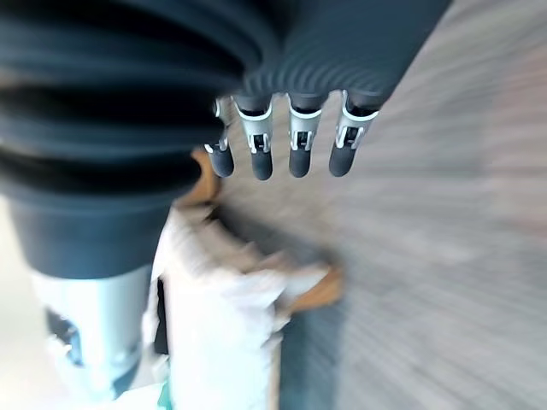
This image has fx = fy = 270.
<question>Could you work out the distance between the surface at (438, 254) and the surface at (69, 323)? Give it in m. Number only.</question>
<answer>0.778</answer>
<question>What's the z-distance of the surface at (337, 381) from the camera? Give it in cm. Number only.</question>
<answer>103.1</answer>
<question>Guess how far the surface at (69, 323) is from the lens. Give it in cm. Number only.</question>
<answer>10.9</answer>
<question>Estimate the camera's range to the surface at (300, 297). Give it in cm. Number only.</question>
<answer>93.7</answer>
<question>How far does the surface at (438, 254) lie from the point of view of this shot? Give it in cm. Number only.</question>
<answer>68.2</answer>
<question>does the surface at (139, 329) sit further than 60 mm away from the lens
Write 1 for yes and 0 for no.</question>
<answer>1</answer>
